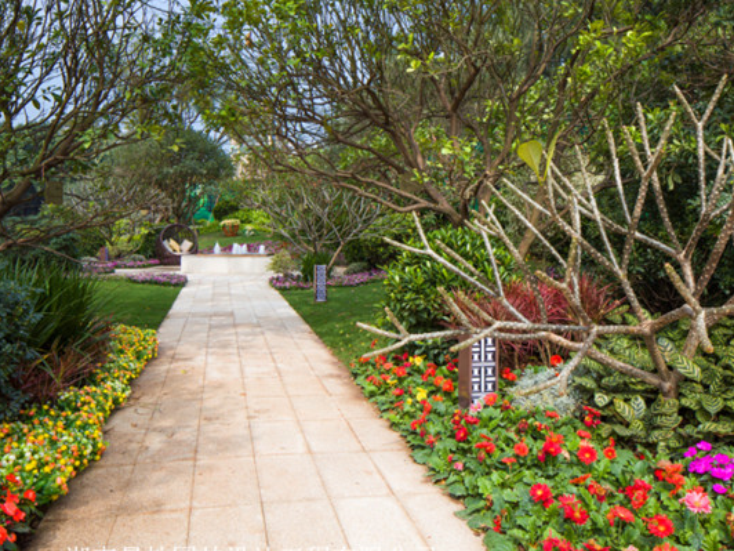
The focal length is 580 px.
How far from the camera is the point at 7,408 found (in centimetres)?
391

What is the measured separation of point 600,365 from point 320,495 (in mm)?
2259

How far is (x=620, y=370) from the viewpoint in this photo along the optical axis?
12.3ft

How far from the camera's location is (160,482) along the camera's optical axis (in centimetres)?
362

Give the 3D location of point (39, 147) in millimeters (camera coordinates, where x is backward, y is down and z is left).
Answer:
(-7337, -1630, 4167)

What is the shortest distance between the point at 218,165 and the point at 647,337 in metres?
29.2

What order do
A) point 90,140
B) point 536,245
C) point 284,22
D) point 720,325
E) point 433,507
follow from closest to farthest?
point 433,507, point 720,325, point 90,140, point 284,22, point 536,245

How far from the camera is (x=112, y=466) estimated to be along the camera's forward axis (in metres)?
3.87

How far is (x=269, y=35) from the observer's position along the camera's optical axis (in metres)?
7.24

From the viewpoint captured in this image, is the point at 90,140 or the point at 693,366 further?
the point at 90,140

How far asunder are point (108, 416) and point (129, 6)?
4.14 metres

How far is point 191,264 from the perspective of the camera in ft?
68.6

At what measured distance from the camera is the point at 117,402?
16.9 feet

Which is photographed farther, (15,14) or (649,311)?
(649,311)

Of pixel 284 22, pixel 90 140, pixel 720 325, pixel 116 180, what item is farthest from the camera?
pixel 116 180

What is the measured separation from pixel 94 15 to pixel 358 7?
318 centimetres

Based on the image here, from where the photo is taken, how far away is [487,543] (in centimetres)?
291

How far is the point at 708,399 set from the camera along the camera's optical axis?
11.9 ft

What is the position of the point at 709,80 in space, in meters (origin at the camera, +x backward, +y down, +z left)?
(-5.29, -1.75, -3.08)

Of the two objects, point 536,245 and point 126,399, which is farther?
point 536,245

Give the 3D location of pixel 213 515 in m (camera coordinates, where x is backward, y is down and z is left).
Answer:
(-3.22, 1.34, 0.86)

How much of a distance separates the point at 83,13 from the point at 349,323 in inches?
218

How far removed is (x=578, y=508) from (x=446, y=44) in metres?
6.01
